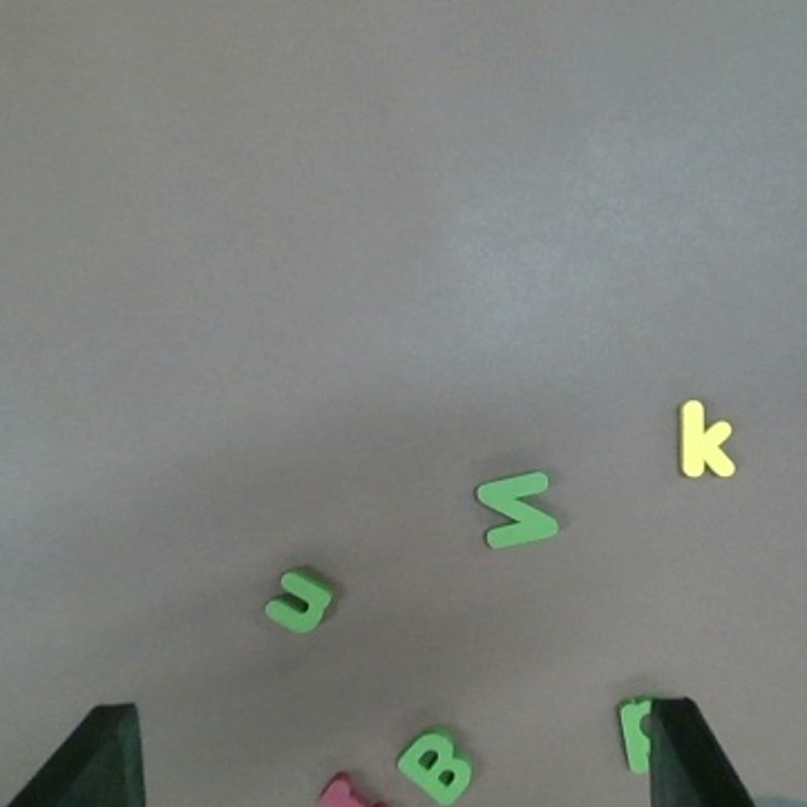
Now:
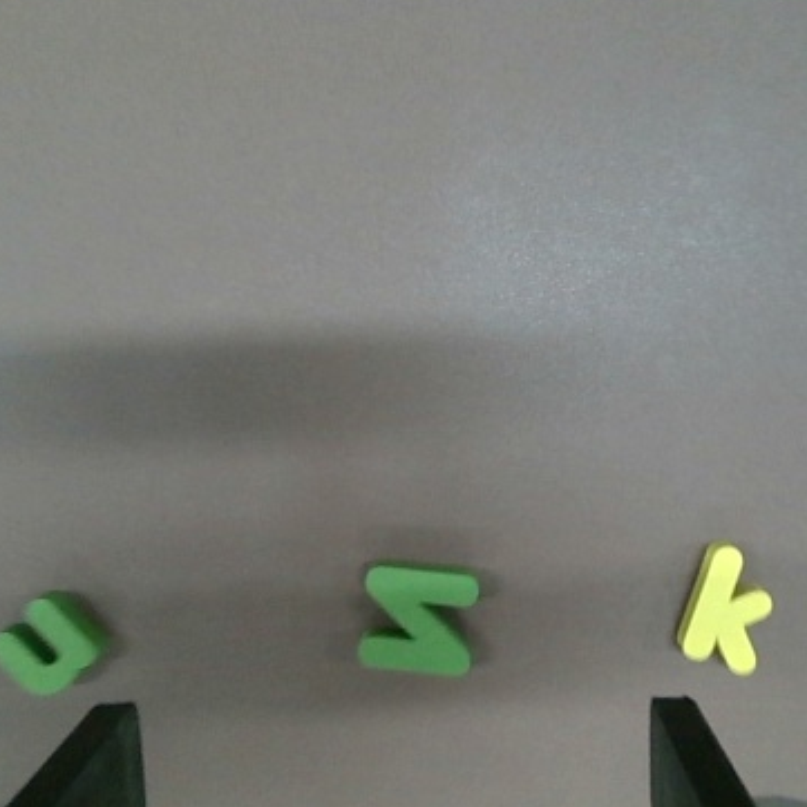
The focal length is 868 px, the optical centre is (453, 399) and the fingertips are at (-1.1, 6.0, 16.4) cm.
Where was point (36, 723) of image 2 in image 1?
[307, 654]
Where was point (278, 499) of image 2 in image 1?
[408, 465]
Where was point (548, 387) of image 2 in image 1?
[547, 343]
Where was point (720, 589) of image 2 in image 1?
[695, 428]
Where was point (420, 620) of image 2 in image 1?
[519, 508]
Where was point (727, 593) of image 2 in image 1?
[700, 429]
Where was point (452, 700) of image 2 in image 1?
[555, 553]
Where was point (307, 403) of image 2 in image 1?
[404, 404]
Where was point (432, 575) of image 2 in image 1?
[517, 479]
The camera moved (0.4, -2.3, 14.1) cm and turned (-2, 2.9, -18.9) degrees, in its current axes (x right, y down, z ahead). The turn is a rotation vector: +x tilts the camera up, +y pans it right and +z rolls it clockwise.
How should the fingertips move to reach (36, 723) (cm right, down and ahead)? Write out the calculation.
In image 1: (307, 654)
Lens distortion: small
Without the rotation = (307, 654) rotated by (2, -2.9, 18.9) degrees = (193, 557)
Shift in y = 557 - 723 = -166 px
Pixels from centre = 557 - 399 = 158 px
Depth = (focal length * move down - pixels from centre * move ahead) / shift = (868 * (-2.3) - 158 * 14.1) / (-166) = (-1996.4 - 2227.8) / (-166) = -4224.2 / (-166) = 25.4 cm
Right of the camera ≈ -12.4 cm
Down from the camera ≈ 9.6 cm
Offset = (right, down, depth) - fingertips = (-12.4, 9.6, 25.4) - (-1.1, 6.0, 16.4) = (-11.3, 3.6, 9.0) cm
Between the fingers? no
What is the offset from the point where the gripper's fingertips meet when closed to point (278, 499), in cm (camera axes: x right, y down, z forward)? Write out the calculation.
In image 1: (408, 465)
Lens distortion: small
Without the rotation = (408, 465) rotated by (2, -2.9, 18.9) degrees = (351, 410)
Shift in y = 410 - 499 = -89 px
Pixels from centre = 410 - 399 = 11 px
Depth = (focal length * move down - pixels from centre * move ahead) / shift = (868 * (-2.3) - 11 * 14.1) / (-89) = (-1996.4 - 155.1) / (-89) = -2151.5 / (-89) = 24.2 cm
Right of the camera = (x - centre x) * depth / focal length = (278 - 453) * 24.2 / 868 = -4.9 cm
Down from the camera = (y - centre y) * depth / focal length = (499 - 399) * 24.2 / 868 = 2.8 cm
Offset = (right, down, depth) - fingertips = (-4.9, 2.8, 24.2) - (-1.1, 6.0, 16.4) = (-3.8, -3.2, 7.8) cm
Between the fingers? no
